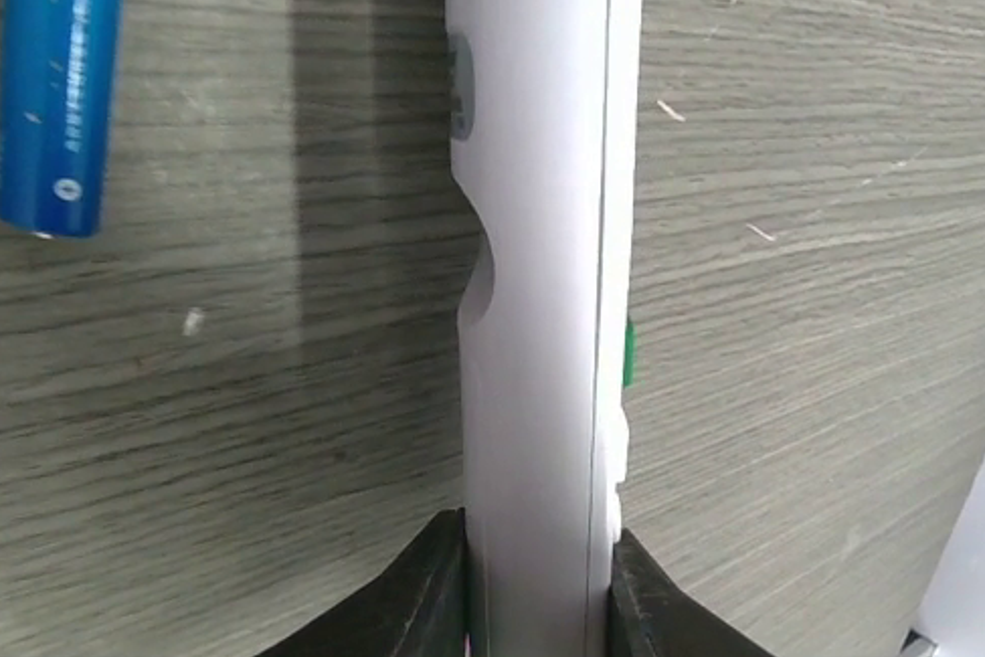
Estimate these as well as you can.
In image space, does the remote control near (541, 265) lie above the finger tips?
Yep.
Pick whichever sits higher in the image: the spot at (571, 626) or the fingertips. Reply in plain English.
The fingertips are higher in the image.
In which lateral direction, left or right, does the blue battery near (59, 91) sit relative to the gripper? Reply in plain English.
In the photo, the blue battery near (59, 91) is found to the left of the gripper.
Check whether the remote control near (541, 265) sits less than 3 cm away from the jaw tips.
nope
